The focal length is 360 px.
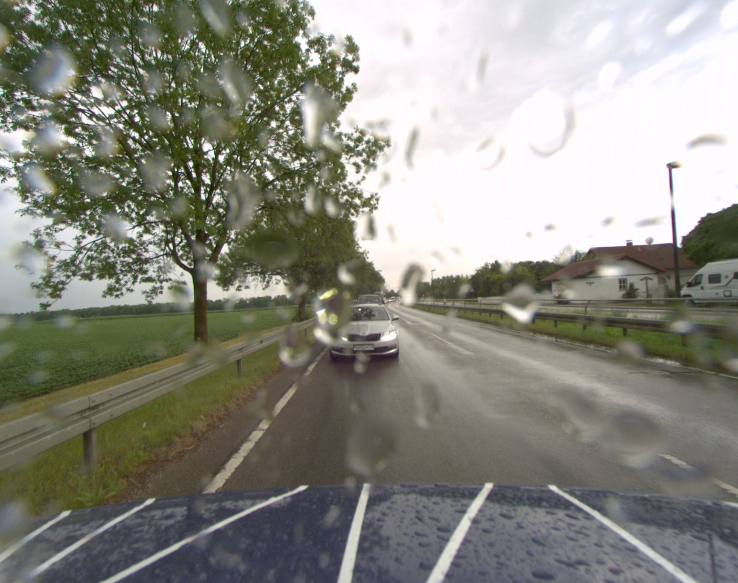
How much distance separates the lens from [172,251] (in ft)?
49.8

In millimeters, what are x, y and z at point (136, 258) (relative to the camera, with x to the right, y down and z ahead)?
(-9456, -1316, 14678)

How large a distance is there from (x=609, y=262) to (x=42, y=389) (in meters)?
42.2

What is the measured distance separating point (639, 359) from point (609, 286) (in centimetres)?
3183

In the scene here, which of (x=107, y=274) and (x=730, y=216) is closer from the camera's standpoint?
(x=107, y=274)

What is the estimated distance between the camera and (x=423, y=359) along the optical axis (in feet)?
31.5

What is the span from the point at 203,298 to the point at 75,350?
1982cm

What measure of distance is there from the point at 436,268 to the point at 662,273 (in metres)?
27.0

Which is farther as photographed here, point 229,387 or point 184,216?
point 184,216

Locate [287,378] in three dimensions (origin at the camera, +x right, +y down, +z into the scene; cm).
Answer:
(-178, 190, 781)

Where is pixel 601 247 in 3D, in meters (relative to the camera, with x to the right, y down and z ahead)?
(31.56, -5.90, 49.29)

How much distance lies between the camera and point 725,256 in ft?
71.3

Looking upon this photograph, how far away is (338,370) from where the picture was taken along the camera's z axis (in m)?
8.50

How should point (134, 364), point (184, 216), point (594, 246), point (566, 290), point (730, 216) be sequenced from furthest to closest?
point (594, 246) > point (566, 290) > point (730, 216) > point (134, 364) > point (184, 216)

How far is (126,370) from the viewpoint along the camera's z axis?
16.5 meters

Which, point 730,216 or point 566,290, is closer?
point 730,216

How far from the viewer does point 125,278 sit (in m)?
13.9

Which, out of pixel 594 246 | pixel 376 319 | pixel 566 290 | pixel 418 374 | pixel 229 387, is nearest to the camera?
pixel 229 387

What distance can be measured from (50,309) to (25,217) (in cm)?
466

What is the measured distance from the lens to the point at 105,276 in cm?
1340

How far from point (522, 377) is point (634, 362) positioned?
10.7ft

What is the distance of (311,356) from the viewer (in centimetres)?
1067

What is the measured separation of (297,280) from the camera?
30704mm
